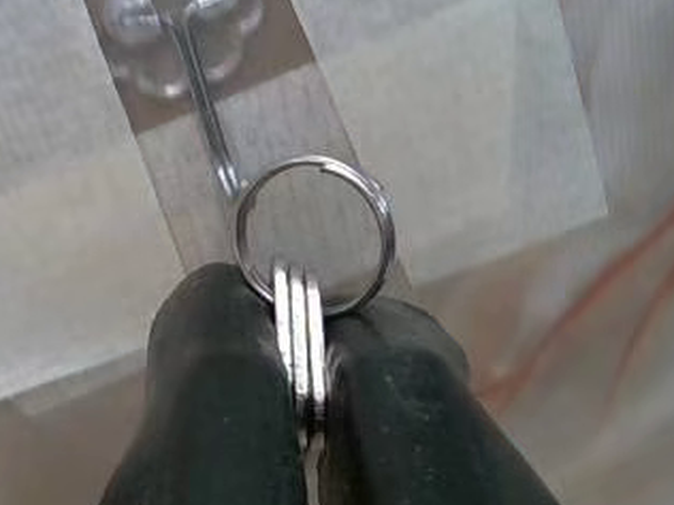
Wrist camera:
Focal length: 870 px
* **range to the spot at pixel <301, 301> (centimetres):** 10.8
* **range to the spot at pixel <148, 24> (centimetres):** 10.5
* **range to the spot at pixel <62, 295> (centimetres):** 11.6
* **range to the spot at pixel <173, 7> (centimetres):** 10.5
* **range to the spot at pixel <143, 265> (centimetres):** 11.9
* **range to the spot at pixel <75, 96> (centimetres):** 10.5
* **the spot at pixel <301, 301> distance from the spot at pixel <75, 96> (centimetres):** 3.9
